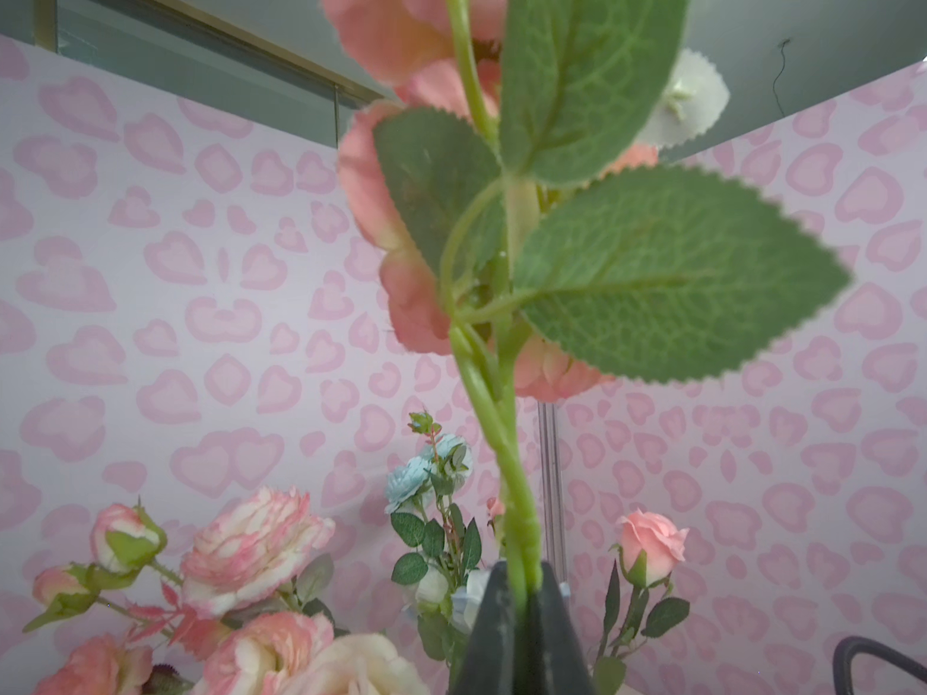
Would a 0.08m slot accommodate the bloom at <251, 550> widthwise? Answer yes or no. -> Yes
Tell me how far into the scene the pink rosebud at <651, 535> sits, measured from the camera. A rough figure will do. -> Around 0.34m.
